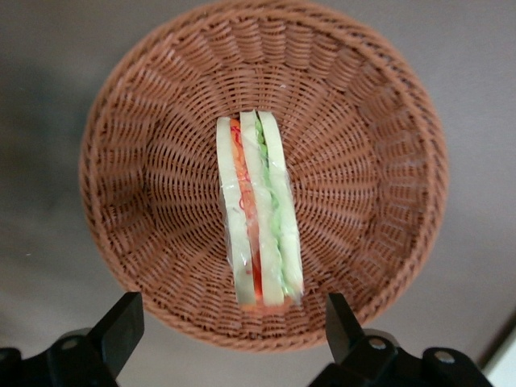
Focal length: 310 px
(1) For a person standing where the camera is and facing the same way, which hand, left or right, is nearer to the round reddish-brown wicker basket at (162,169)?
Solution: left
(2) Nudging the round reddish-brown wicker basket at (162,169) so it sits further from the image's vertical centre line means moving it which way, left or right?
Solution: left
